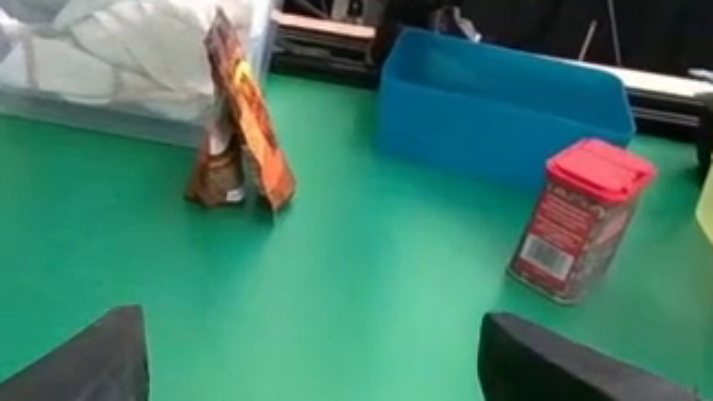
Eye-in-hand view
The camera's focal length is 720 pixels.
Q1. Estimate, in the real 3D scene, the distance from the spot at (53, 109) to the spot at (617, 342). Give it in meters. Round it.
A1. Straight line: 0.42 m.

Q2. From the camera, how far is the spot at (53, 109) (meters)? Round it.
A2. Depth: 0.52 m.

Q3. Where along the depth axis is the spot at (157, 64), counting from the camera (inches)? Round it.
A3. 19 in from the camera.

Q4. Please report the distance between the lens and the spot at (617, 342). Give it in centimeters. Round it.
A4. 44 cm from the camera.

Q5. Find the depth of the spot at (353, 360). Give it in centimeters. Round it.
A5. 38 cm from the camera.

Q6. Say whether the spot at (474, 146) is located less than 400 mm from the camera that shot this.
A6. No

